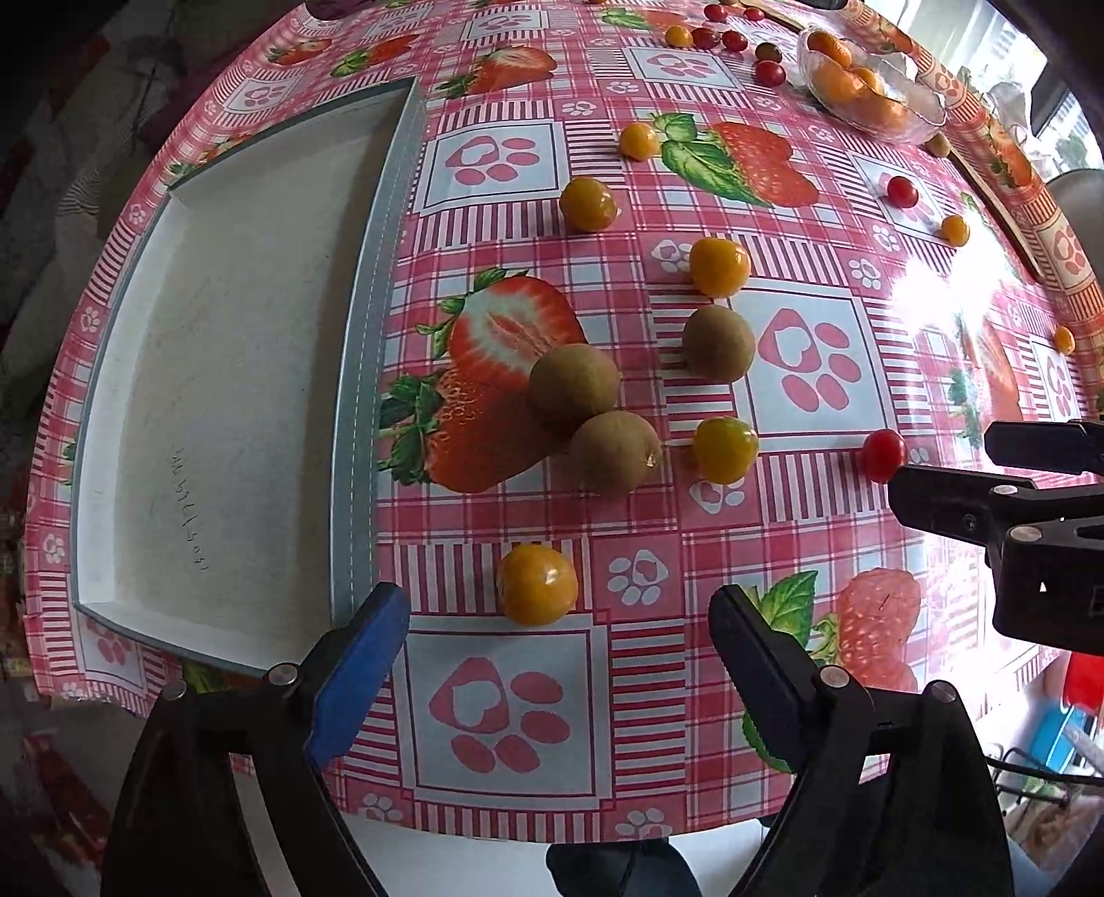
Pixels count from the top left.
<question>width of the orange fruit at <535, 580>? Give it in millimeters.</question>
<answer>23</answer>
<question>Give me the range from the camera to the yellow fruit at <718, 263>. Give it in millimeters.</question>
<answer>130</answer>
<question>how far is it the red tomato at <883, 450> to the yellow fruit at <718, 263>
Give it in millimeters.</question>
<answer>89</answer>
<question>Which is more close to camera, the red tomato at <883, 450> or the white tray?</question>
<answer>red tomato</answer>
